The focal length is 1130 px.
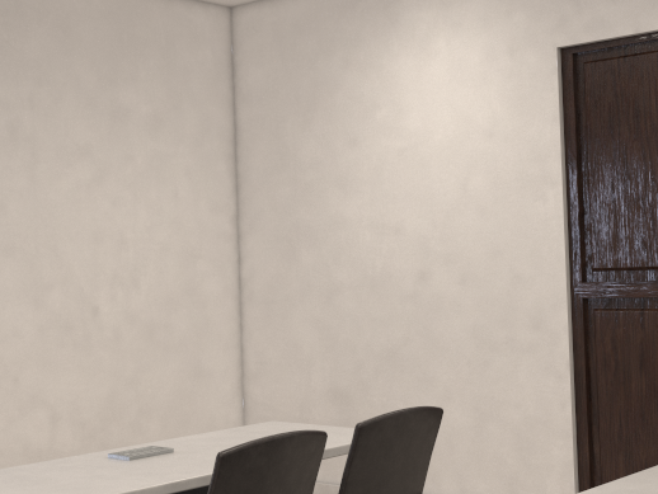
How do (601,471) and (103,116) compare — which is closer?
(601,471)

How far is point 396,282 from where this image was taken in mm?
6025

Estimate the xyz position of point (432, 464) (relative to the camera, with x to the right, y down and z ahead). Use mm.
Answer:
(536, 1127, 5885)

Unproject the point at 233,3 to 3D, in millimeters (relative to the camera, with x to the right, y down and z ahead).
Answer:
(-574, -1458, 6702)

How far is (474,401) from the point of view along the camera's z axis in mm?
5717

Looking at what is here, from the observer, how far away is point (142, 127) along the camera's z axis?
6238 millimetres

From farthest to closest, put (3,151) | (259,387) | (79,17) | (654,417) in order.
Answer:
(259,387), (79,17), (3,151), (654,417)

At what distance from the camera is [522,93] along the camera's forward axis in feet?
18.1

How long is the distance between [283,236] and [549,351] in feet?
5.93

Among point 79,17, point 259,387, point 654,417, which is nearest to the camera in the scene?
point 654,417

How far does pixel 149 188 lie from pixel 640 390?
282cm

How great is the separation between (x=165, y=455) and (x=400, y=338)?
2834 mm

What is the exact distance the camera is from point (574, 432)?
5.38 metres

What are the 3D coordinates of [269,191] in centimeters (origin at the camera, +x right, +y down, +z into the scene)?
(-35, -33, 662)

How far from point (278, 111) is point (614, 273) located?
2.25 meters

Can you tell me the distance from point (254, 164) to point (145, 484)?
13.1 feet

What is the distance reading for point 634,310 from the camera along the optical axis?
5.23m

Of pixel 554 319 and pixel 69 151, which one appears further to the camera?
pixel 69 151

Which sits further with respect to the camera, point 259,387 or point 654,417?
point 259,387

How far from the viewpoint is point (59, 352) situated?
575 cm

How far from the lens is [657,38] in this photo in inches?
202

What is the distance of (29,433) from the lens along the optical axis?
560cm

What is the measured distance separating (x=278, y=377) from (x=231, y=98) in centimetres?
170
